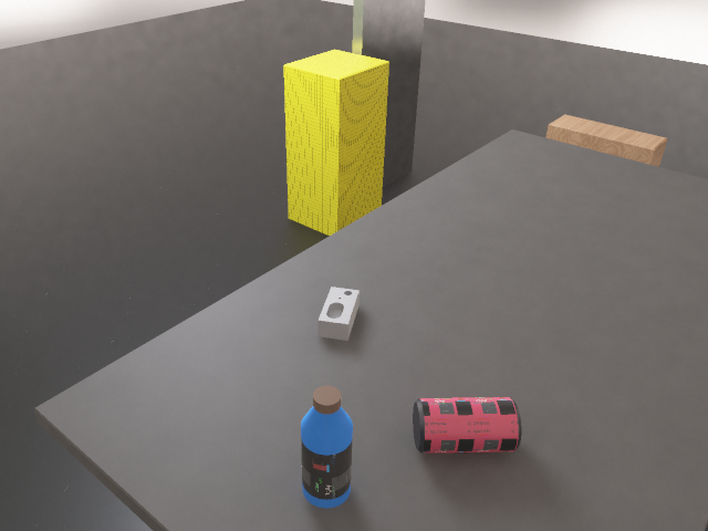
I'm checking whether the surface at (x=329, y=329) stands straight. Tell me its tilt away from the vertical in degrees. 0 deg
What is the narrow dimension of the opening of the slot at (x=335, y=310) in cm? 2.4 cm
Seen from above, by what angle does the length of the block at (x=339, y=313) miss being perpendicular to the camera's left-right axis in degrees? 10 deg
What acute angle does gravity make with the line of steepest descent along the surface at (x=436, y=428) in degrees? 40 deg
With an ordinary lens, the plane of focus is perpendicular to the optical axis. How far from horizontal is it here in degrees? 58 deg
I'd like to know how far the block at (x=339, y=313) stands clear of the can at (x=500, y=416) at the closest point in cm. 19.2 cm
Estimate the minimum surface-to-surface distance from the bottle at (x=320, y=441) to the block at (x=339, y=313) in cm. 24.8 cm
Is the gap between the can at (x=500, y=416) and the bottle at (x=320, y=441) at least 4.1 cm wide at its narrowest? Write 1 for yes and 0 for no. 1
